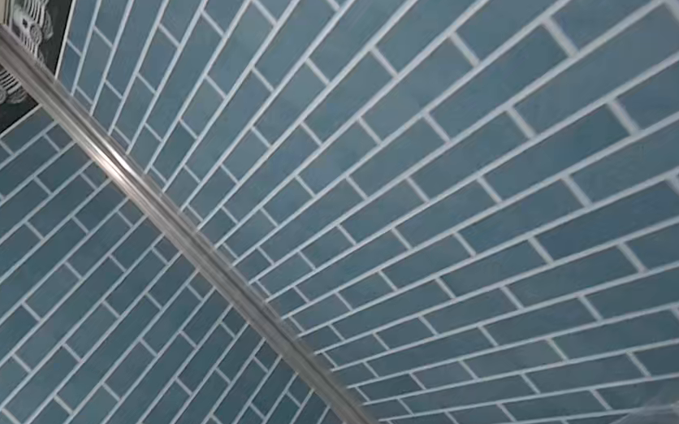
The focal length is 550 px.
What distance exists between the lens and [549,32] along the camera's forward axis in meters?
0.53

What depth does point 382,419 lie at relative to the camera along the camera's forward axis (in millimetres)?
957

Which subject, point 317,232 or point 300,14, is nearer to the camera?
point 300,14

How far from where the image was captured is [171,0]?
25.95 inches

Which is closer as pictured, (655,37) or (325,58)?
(655,37)

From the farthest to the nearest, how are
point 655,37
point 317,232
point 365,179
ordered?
point 317,232
point 365,179
point 655,37

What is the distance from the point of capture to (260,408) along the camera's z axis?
0.87 metres

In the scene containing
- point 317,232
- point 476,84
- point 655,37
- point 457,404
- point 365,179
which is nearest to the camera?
point 655,37

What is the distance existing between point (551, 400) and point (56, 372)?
2.135ft

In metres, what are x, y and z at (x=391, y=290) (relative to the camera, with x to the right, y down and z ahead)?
(0.062, 0.100, 0.772)

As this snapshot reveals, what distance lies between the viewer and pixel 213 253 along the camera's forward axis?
2.927 feet

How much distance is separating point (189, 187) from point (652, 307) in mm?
566

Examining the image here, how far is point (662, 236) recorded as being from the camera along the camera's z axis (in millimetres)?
589

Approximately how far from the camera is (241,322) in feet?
2.99

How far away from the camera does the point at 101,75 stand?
0.78 m

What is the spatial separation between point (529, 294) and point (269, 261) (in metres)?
0.35

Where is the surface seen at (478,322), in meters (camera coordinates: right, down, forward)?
(0.160, 0.131, 0.738)

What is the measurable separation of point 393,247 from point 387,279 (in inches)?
2.17

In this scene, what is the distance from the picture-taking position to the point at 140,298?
81.4 cm

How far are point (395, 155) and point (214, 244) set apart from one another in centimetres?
36.2

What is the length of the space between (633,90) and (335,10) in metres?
0.25

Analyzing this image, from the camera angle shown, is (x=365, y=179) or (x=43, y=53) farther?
(x=43, y=53)

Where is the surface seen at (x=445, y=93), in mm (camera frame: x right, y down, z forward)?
(88, -97, 594)
